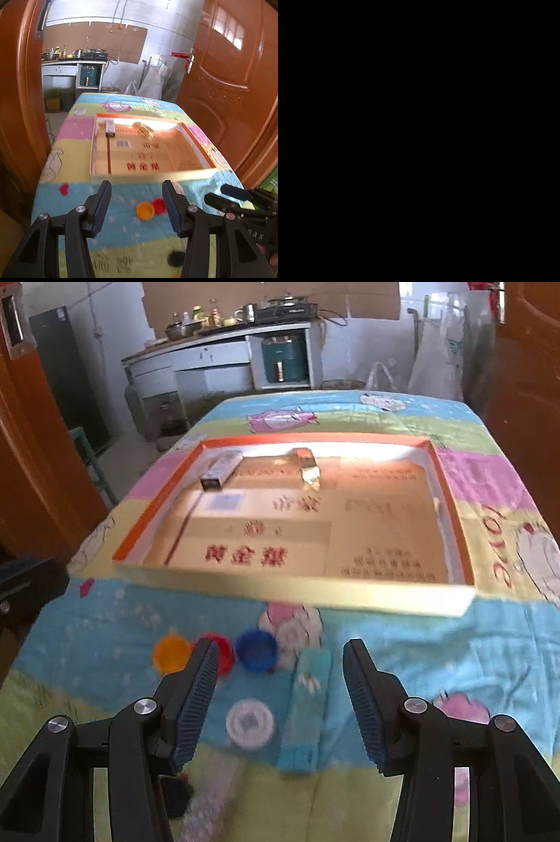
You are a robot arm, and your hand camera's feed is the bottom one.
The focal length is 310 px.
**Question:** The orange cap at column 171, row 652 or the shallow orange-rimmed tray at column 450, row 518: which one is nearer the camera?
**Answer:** The orange cap

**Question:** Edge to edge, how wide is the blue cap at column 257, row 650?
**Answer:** 0.030 m

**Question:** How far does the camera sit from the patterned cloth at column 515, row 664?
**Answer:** 0.170 m

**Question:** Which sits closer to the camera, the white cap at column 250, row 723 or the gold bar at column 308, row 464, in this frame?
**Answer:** The white cap

